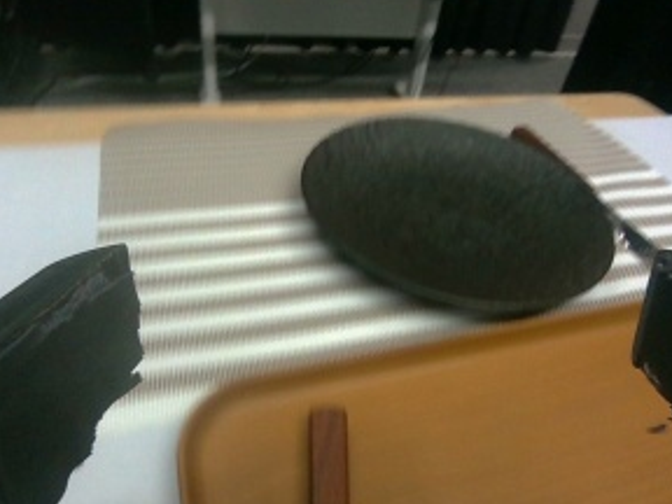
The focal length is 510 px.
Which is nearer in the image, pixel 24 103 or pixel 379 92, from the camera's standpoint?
pixel 24 103

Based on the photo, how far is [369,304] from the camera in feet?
0.943

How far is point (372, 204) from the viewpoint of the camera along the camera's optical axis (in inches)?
13.37

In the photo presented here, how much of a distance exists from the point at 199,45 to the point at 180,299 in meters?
2.016

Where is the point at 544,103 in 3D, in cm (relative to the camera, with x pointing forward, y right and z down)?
(53.3, 22.1, -15.7)

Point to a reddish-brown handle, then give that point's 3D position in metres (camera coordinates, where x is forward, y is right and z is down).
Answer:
[330,463], at (0.210, -0.002, 0.087)

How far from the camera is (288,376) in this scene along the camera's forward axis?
23.3cm

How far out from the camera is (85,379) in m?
0.074

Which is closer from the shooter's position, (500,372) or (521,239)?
(500,372)

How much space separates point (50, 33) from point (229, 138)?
5.472 feet

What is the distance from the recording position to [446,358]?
0.847ft

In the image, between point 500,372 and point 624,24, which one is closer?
point 500,372

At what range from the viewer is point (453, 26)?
2289 mm

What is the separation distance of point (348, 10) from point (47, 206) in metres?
1.637

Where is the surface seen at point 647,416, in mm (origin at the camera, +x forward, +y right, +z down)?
(250, 155, 82)

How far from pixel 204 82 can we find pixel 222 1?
265 mm

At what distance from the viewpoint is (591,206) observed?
1.158 feet

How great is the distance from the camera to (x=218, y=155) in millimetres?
387
